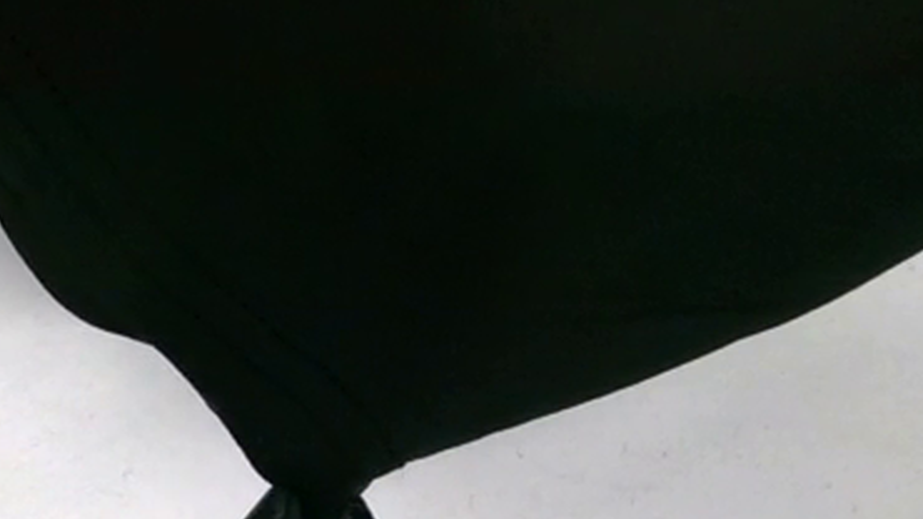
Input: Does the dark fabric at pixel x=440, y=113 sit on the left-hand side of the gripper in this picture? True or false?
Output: False
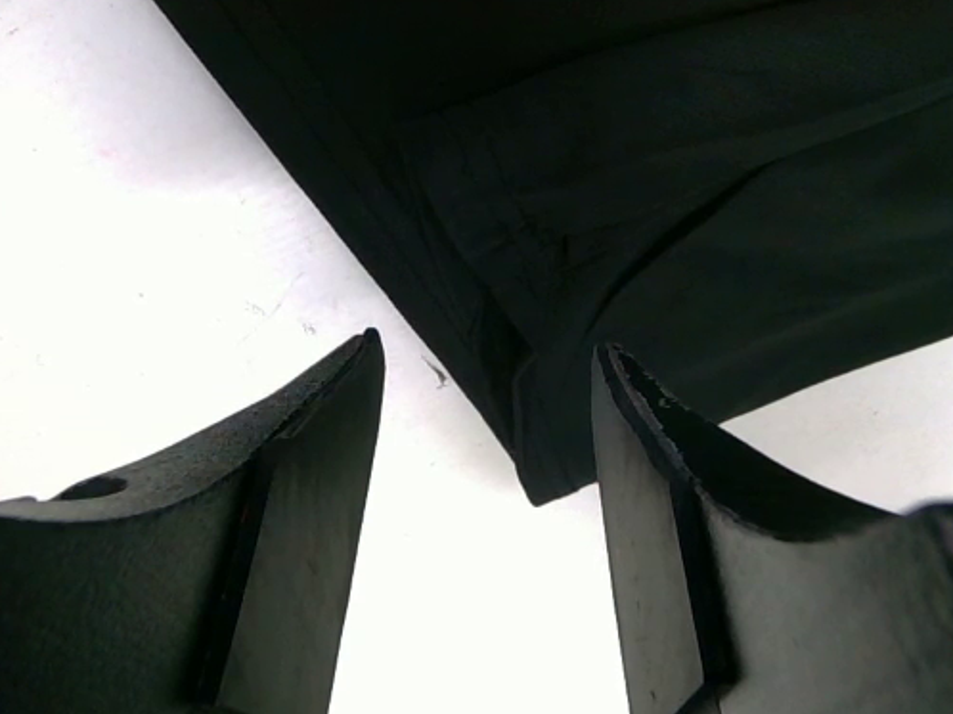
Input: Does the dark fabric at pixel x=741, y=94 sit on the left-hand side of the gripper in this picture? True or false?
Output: False
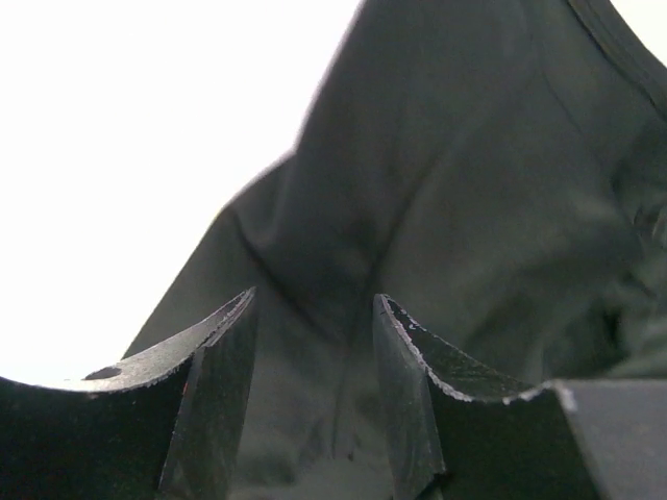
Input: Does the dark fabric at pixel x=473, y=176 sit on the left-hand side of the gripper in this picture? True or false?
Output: False
